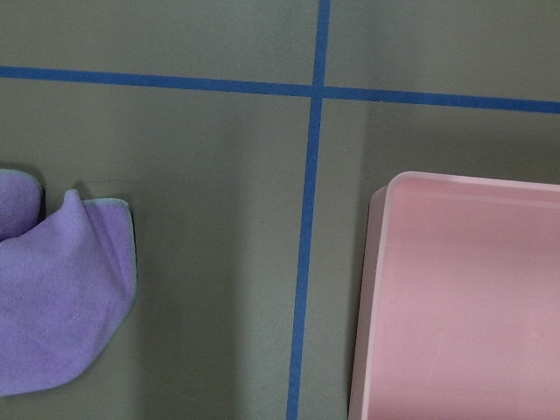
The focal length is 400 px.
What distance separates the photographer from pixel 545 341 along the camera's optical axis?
350 mm

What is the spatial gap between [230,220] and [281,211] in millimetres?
46

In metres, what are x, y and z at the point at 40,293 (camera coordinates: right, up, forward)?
(-0.186, -0.066, 0.312)

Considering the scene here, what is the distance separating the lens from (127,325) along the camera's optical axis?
0.367 metres

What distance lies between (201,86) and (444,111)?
8.33 inches

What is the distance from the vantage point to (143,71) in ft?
1.171

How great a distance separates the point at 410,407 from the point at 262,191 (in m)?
0.231

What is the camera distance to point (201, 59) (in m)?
0.355

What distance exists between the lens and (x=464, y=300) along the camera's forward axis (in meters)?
0.352

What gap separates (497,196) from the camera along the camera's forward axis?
338 millimetres

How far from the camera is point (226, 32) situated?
1.158ft

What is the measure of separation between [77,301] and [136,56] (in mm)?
215

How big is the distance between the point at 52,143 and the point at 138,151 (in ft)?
0.258

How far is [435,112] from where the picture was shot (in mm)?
349

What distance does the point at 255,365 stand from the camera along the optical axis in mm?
364

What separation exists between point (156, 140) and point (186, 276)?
0.409 feet

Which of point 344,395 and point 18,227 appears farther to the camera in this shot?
point 344,395

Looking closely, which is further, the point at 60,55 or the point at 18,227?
the point at 60,55

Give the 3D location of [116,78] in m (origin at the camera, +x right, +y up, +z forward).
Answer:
(-0.145, 0.116, 0.358)

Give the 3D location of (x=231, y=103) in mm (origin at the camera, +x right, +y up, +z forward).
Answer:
(-44, 92, 355)
